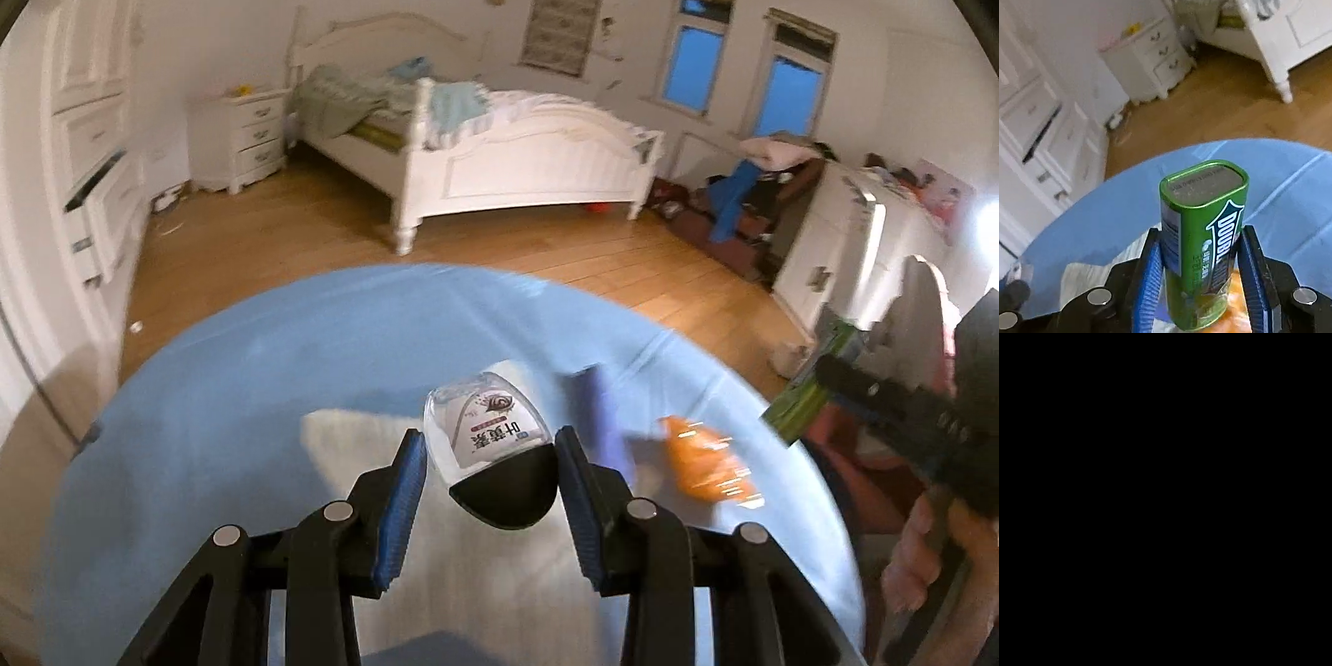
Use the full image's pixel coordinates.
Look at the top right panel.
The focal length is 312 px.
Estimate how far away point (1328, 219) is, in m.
0.225
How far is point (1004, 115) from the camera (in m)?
1.135
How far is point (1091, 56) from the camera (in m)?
2.571
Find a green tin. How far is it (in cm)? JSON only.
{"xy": [1202, 232], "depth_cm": 10.1}
